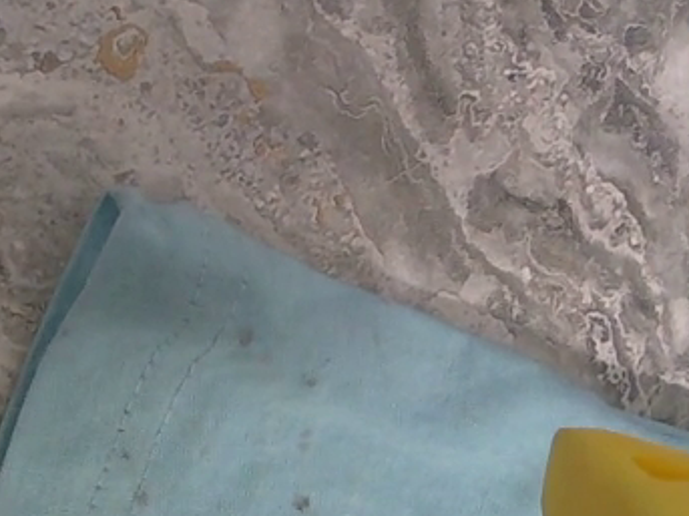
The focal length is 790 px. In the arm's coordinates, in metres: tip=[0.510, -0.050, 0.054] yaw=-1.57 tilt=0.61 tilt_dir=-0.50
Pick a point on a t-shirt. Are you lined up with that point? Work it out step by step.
T-shirt: pixel (278, 478)
Where the gripper would land if lowered vertically: (194, 417)
Offset right in the image ~ 0.014 m
Offset up in the image ~ -0.011 m
Image right, in the arm's axes = (cos(yaw), sin(yaw)) = (cos(-1.57), sin(-1.57)) = (0.001, -1.000)
Image up, in the arm's axes = (-sin(yaw), cos(yaw)) = (1.000, 0.001)
Move = offset right * image right + offset up * image up = 0.014 * (0.001, -1.000) + (-0.011) * (1.000, 0.001) = (-0.011, -0.014) m
Target = tip + move = (0.510, -0.050) + (-0.011, -0.014) = (0.499, -0.064) m
Distance to move = sqrt((-0.011)**2 + (-0.014)**2) = 0.018 m
Lined up (within 0.02 m)? 0.018 < 0.02, so yes
